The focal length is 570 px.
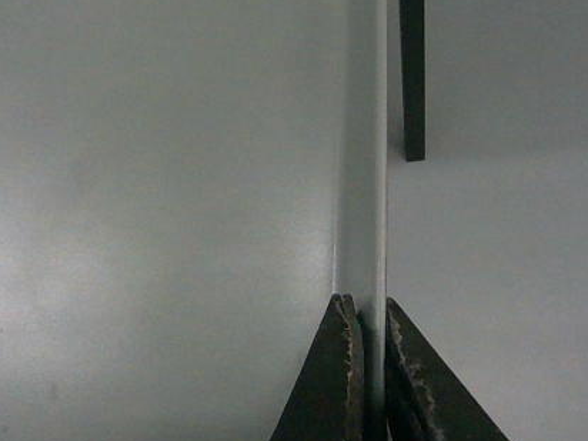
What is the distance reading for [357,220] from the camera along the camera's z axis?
111 mm

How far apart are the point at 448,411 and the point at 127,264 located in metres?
0.070

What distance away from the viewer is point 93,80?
134 mm

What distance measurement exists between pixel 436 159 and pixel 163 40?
96.7 centimetres

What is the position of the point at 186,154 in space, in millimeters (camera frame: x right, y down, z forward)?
(-23, -14, 123)

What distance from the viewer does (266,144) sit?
0.400 feet

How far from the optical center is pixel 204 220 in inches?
4.62

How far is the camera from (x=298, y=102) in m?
0.125

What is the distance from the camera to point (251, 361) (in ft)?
0.349

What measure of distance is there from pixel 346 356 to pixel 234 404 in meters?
0.032

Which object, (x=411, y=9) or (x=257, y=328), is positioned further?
(x=411, y=9)

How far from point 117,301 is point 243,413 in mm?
33

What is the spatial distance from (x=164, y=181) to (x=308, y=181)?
0.031m

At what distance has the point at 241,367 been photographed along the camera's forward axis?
10.6 centimetres

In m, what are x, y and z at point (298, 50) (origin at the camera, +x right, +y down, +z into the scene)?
(0.001, -0.039, 0.130)

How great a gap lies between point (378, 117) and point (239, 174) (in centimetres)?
3.1

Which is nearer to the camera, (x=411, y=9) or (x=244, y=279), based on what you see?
(x=244, y=279)

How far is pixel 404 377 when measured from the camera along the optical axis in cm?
7.8

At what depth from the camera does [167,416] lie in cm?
10.5

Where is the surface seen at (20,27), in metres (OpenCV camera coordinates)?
(-0.069, -0.049, 0.143)

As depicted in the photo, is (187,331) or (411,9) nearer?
(187,331)
